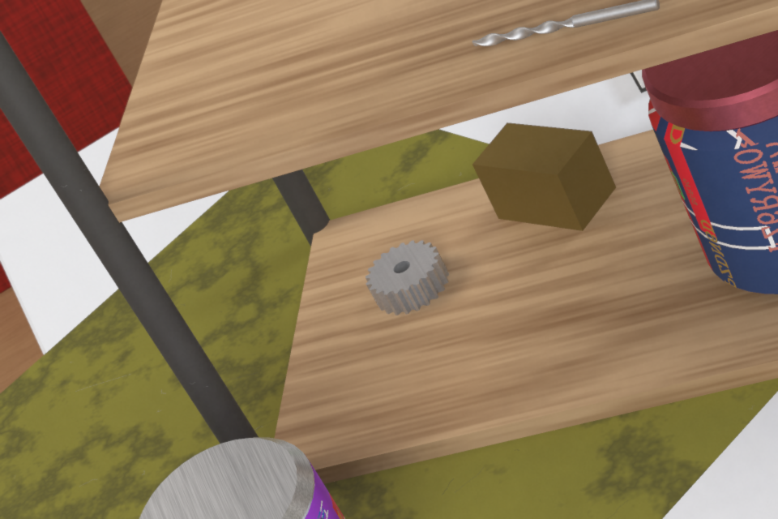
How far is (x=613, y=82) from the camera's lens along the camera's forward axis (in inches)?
36.86

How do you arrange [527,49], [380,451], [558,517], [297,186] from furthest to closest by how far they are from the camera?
[297,186], [380,451], [558,517], [527,49]

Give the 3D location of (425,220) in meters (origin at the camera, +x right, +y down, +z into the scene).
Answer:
(0.017, -0.019, 0.896)

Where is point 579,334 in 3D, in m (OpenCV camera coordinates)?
(0.079, 0.031, 0.787)

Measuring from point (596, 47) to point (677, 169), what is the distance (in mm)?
98

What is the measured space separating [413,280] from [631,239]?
0.098 metres

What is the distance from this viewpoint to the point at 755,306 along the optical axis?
0.757 metres

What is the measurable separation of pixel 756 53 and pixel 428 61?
0.124 metres

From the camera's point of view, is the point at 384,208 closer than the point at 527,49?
No

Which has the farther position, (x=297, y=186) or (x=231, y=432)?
(x=297, y=186)

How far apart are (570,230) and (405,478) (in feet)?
0.469

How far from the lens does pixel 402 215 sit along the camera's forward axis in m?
0.906

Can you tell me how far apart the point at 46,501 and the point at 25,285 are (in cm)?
18.5

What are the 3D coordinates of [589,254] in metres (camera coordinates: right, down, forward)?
(0.088, -0.002, 0.825)

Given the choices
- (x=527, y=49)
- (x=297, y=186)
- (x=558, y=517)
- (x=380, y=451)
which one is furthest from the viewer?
(x=297, y=186)

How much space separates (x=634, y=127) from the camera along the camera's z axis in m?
0.900

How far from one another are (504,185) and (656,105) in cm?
13.9

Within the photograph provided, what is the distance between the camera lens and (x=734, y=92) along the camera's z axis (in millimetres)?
696

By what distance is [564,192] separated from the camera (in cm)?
82.7

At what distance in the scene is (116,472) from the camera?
860 mm

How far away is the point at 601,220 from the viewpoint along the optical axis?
0.840 m

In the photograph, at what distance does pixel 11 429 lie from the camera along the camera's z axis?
36.22 inches
